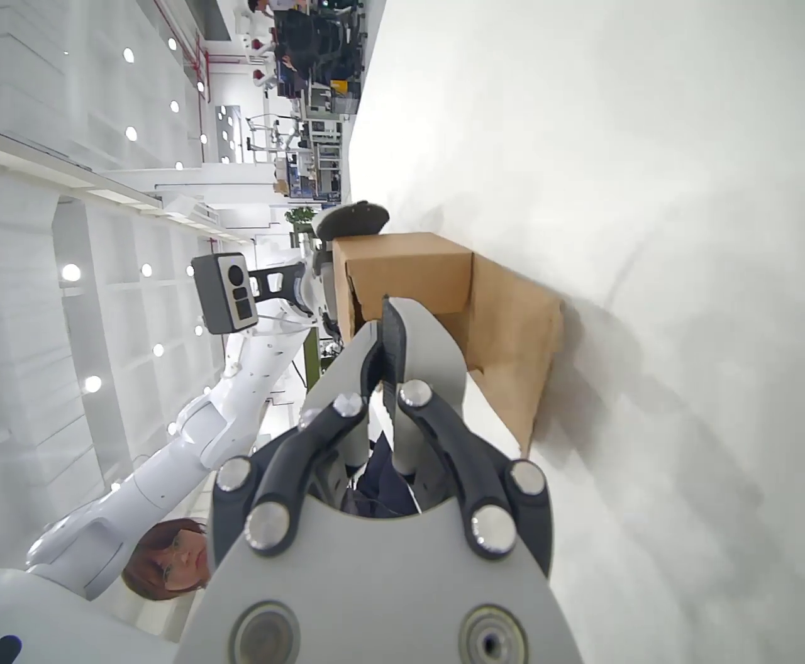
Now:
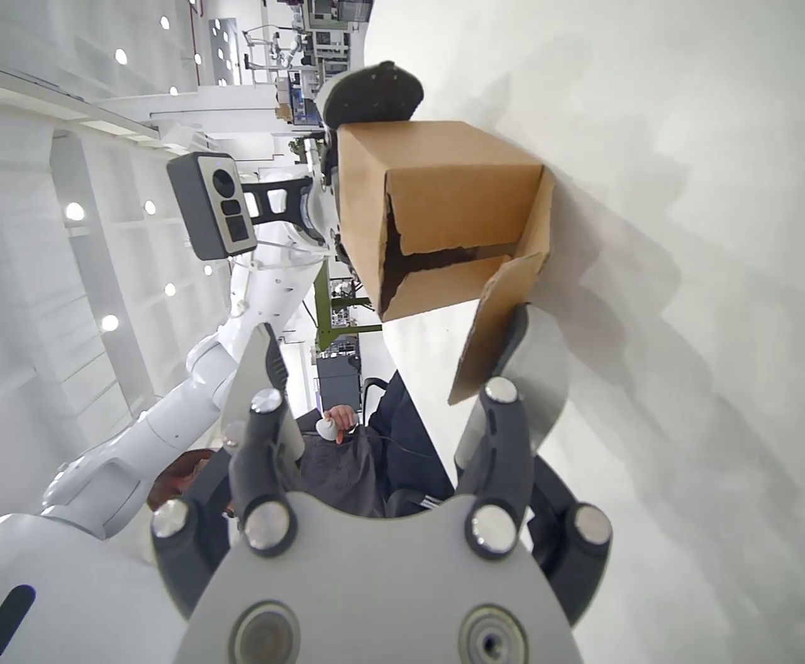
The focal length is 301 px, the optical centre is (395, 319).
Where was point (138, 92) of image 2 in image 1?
[145, 166]
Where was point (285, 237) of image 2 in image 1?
[278, 309]
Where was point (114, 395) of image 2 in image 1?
[89, 461]
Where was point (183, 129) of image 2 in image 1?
[186, 199]
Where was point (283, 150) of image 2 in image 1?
[279, 219]
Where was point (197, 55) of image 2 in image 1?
[203, 136]
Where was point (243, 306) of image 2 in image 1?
[236, 368]
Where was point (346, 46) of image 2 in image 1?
[338, 133]
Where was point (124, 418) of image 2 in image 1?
[97, 487]
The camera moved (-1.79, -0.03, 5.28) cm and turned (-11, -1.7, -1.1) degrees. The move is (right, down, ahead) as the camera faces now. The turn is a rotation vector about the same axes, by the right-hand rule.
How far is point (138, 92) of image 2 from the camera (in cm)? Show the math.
Match in image 1: (145, 166)
Lens distortion: too large to triangulate
Estimated depth ~ 455.6 cm
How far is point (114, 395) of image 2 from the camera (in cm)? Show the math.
Match in image 1: (89, 461)
Lens distortion: too large to triangulate
Estimated depth ~ 410.5 cm
